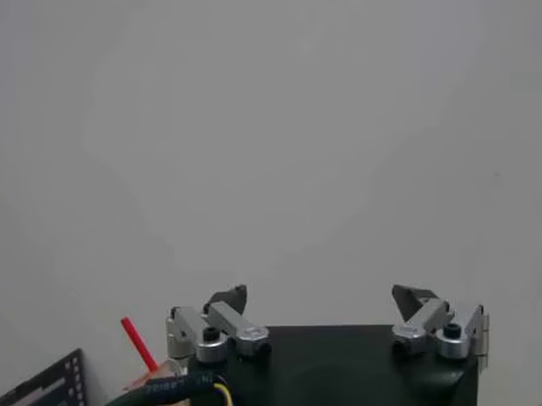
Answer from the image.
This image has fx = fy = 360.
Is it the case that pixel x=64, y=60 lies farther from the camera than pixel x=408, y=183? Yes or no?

Yes.

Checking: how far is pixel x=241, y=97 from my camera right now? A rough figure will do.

About 641 mm.

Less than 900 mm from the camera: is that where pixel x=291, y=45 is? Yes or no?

Yes.

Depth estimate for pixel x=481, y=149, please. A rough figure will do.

About 534 mm.

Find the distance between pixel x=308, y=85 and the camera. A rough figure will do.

About 609 mm.

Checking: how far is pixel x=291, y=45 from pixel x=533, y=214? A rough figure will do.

About 471 mm.

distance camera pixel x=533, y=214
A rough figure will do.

About 512 mm.

